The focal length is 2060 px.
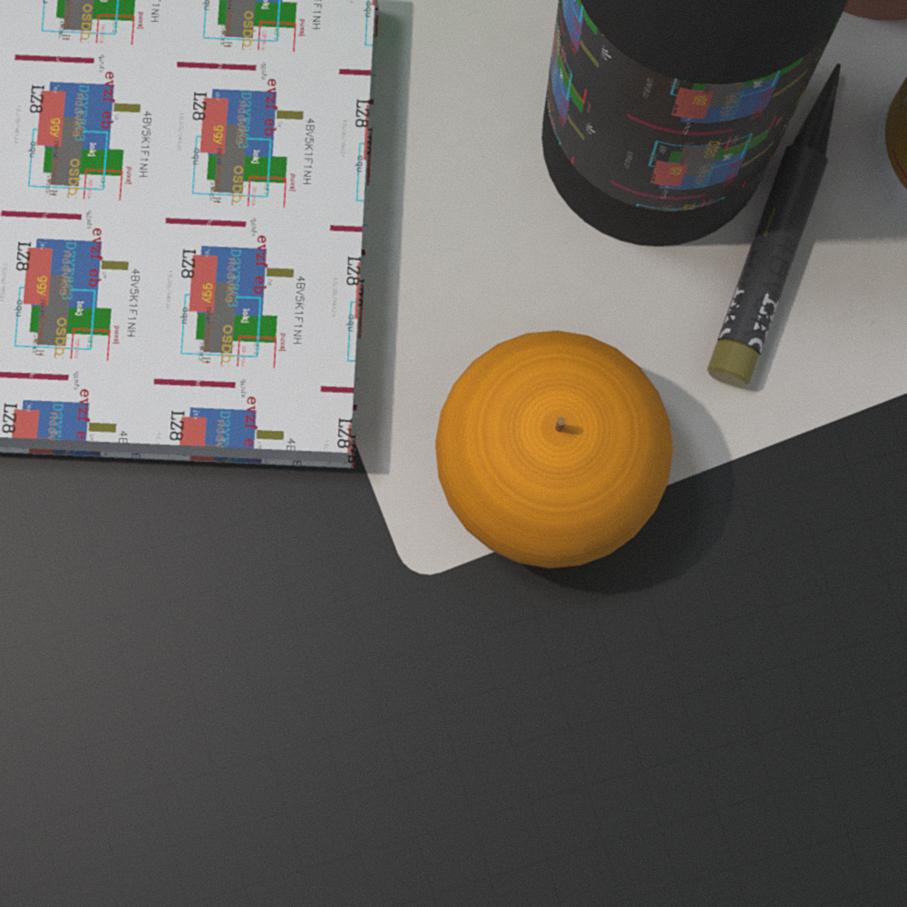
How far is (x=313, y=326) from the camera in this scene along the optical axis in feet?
2.115

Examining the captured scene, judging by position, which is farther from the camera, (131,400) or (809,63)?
(131,400)

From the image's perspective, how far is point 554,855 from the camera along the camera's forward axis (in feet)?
2.110

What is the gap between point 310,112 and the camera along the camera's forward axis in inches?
25.88

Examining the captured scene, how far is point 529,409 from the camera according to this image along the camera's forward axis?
1.971ft

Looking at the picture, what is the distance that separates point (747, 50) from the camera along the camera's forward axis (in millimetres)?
509

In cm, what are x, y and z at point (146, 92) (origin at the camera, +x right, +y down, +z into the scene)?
(-9.8, -11.6, 65.8)

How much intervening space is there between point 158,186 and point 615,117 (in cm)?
15.9

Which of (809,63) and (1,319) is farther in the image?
(1,319)

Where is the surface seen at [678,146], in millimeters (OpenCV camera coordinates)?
(64, -87, 580)

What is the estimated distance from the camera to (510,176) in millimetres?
683

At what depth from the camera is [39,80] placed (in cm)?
65.9

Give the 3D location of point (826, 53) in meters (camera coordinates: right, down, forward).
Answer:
(0.125, -0.135, 0.691)

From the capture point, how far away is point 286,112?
0.657 metres

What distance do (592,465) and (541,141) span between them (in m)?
0.138

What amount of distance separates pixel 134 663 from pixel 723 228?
23.9 centimetres

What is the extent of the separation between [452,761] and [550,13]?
0.252 m

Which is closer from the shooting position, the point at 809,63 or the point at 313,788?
the point at 809,63

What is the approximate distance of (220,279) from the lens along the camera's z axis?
2.124 feet

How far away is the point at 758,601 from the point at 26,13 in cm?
30.2

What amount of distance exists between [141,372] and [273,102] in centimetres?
9.7
